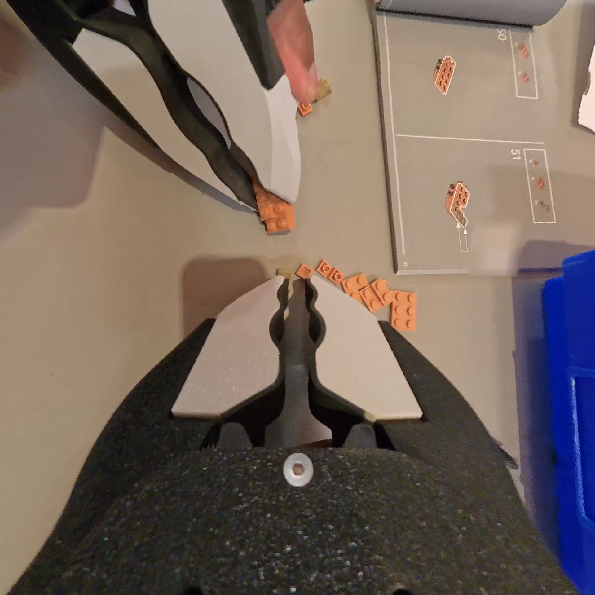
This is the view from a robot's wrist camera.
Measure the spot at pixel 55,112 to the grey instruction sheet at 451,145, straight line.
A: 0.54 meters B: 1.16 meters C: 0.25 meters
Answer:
C
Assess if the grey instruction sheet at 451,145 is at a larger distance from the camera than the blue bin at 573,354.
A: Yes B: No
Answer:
A
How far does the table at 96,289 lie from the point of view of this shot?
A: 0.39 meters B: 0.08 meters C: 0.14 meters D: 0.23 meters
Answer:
C
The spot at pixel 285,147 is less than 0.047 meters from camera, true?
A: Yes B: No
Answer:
B
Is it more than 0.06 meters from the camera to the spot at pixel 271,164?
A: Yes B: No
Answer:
A
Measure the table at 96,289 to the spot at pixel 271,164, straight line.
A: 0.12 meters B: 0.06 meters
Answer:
A
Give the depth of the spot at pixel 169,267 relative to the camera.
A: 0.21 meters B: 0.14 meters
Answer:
B
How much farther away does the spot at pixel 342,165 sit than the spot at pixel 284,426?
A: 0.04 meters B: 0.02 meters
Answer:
B
